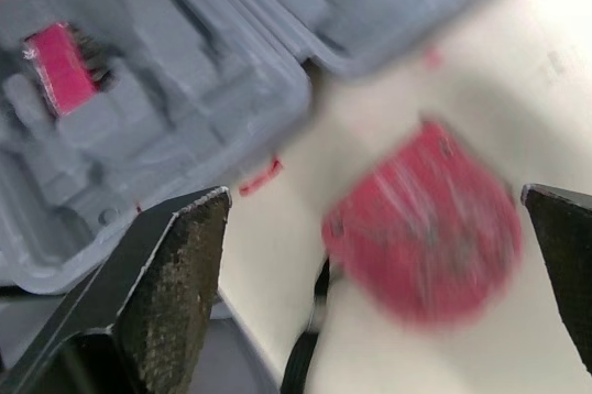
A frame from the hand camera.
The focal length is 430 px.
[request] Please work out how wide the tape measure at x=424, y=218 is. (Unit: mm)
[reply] 59 mm
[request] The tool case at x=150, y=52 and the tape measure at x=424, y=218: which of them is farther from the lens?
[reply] The tool case
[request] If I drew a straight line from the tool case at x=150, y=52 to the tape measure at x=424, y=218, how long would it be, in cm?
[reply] 13.6 cm
